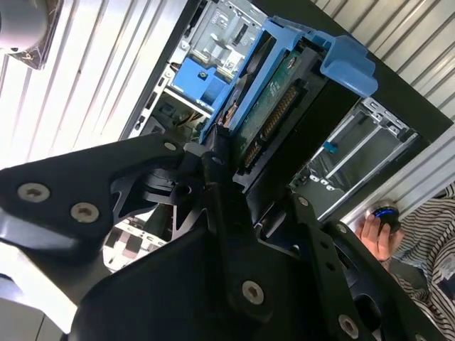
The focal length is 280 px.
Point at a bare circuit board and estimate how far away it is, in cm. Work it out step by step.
Position in the image: (280, 92)
Endpoints: (236, 162), (301, 60)
Apparent size = √((301 − 236)² + (162 − 60)²) = 121 px
Physical size ≈ 5.3 cm
Depth = focal length × physical size / apparent size = 280 × 5.3 / 121 = 12.3 cm
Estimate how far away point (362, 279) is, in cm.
10.2
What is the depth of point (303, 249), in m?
0.094
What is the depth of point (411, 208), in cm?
66.4
